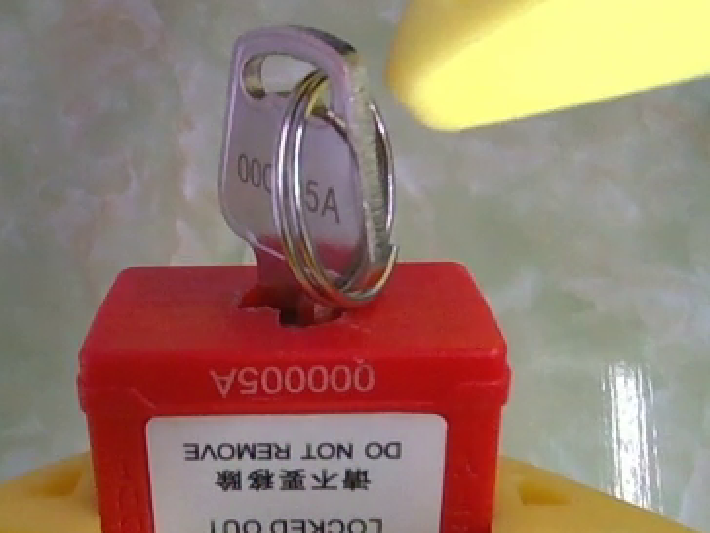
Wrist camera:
distance pixel <313, 282> to the ringed key @ <285, 163>: 1.1 centimeters
camera depth of pixel <671, 176>: 33.3 centimeters
sensor-to-padlock @ <295, 465> distance: 7.0 centimeters
Euclidean the padlock @ <295, 465>–pixel <671, 176>: 30.3 centimeters
the ringed key @ <285, 163> distance from viewpoint: 6.9 centimeters
pixel <178, 465> z-depth: 6.9 centimeters
